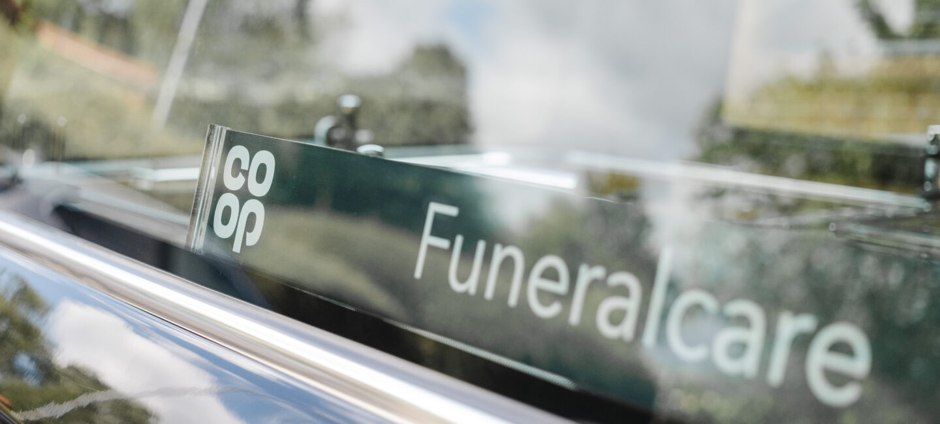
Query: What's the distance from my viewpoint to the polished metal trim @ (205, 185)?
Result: Around 112.4 cm.
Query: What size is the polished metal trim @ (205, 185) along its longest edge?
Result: Around 13.0 cm.
